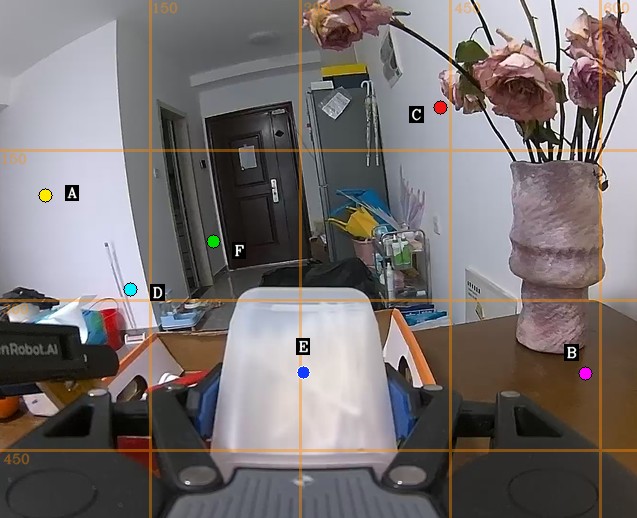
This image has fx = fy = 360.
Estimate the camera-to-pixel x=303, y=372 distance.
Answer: Approximately 11 cm.
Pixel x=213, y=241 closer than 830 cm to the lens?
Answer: Yes
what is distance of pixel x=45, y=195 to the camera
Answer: Maybe 235 cm.
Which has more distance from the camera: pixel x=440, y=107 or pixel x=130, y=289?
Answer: Probably pixel x=130, y=289.
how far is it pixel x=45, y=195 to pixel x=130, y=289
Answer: Somewhere around 116 cm.
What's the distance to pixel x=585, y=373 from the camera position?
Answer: 32 cm.
